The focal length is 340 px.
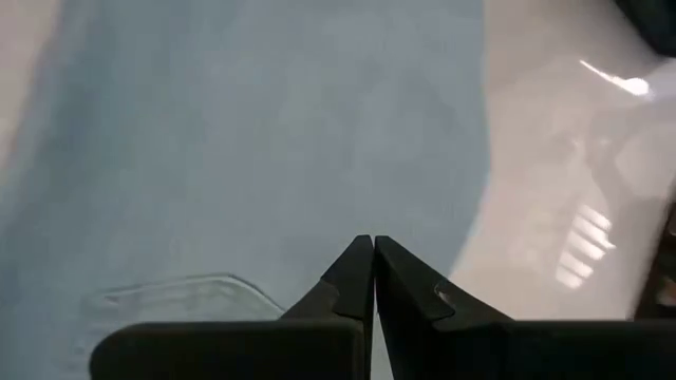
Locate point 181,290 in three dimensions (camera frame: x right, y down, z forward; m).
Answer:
(-0.088, 0.054, 0.188)

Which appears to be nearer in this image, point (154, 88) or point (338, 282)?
point (338, 282)

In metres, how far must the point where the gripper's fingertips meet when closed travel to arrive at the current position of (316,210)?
0.103

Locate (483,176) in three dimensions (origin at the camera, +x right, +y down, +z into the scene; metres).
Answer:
(0.101, -0.012, 0.243)

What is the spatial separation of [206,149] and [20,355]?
13.6 cm

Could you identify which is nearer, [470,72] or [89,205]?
[89,205]

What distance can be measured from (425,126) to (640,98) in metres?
0.213

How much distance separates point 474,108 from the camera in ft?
0.814

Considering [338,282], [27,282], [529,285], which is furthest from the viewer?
[529,285]

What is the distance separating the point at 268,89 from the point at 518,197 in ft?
0.625

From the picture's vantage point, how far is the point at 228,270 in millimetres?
192

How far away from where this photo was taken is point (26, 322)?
0.170m

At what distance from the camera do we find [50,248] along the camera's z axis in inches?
6.90

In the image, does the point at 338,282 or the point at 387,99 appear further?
the point at 387,99

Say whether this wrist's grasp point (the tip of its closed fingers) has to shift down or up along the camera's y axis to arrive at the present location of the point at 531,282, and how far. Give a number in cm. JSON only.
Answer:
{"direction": "down", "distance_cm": 4.5}

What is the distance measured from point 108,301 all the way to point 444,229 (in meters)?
0.203

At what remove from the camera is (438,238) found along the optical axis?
0.755 feet

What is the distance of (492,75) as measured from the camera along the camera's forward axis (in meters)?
0.255

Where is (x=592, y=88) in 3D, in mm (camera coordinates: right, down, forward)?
(209, -87, 281)

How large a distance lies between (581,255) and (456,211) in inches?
4.42

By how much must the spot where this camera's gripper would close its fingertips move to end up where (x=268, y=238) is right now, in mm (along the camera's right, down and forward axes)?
(-52, 7, 90)

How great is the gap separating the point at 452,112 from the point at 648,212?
0.196 metres

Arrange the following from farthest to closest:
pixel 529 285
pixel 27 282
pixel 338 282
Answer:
pixel 529 285
pixel 27 282
pixel 338 282

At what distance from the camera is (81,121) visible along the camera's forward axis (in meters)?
0.187

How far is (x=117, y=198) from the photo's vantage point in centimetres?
18.5

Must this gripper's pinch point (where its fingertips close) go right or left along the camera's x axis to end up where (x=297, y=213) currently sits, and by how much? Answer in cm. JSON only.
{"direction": "left", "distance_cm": 3.6}

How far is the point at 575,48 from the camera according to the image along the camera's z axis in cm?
28.1
